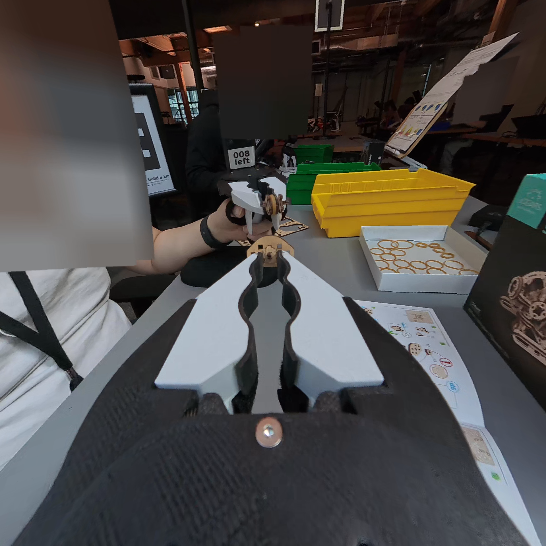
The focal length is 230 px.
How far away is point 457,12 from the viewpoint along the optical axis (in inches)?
175.41

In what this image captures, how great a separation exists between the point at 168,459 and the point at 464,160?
4921mm

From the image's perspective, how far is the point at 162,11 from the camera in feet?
12.275

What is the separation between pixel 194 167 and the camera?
40.39 inches

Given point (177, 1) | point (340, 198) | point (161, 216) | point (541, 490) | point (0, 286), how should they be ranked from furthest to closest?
point (177, 1), point (161, 216), point (340, 198), point (0, 286), point (541, 490)

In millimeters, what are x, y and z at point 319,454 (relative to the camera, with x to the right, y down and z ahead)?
(9, 37, 47)

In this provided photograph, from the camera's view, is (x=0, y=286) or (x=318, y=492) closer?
(x=318, y=492)

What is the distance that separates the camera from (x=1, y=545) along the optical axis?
15.6 cm

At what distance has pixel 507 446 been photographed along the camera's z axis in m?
0.182

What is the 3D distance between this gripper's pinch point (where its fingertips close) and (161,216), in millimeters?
2369

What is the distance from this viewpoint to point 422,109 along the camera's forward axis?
104.2cm

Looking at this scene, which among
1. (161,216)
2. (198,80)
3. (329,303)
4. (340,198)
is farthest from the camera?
(161,216)

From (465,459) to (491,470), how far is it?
0.639 feet

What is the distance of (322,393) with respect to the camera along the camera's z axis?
0.200ft

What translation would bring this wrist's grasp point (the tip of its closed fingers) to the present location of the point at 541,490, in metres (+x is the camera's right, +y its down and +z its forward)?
(0.190, 0.166, 0.008)

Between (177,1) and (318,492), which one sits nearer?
(318,492)

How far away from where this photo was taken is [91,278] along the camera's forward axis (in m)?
0.370

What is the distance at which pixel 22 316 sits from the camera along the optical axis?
10.64 inches

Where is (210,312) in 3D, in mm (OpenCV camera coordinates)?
(-24, 15, 88)

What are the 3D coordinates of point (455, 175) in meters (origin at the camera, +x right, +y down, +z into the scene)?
(2.977, -1.585, 3.739)

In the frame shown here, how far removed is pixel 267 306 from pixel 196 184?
35.94 inches

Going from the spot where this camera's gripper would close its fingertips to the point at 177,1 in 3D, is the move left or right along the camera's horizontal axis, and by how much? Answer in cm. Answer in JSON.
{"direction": "left", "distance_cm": 152.6}

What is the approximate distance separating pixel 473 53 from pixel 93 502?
1.611 metres

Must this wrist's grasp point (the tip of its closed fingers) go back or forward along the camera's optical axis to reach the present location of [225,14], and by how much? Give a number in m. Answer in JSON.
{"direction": "forward", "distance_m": 3.702}

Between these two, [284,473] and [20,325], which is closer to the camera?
[284,473]
